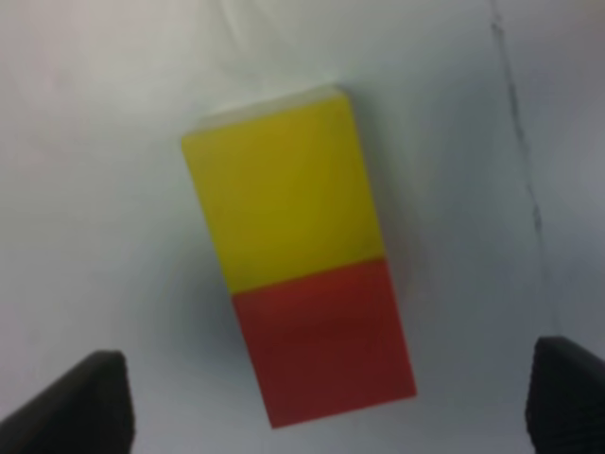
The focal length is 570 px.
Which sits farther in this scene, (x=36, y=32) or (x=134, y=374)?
(x=134, y=374)

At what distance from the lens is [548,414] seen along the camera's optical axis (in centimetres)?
11.0

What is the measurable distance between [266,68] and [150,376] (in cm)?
9.9

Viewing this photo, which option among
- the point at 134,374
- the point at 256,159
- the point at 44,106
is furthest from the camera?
the point at 134,374

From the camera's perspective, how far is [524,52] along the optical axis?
0.514ft

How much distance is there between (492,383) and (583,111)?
0.286 feet

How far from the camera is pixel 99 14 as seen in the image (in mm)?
148

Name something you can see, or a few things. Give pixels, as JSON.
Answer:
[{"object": "scattered blocks", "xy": [298, 260]}]

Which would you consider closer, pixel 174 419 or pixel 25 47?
pixel 25 47

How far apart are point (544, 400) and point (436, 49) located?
0.093m

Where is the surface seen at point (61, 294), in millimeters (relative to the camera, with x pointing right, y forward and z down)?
(-70, 168, 19)

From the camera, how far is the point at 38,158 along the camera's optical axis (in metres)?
0.157

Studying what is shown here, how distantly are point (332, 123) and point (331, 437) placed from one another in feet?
0.353

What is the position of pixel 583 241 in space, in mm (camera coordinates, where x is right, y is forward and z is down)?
(83, 173, 4)

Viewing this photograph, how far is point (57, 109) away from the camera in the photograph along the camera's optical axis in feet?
0.505

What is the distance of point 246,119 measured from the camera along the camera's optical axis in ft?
0.434

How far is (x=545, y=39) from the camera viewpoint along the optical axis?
0.156 m

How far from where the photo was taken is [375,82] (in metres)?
0.157
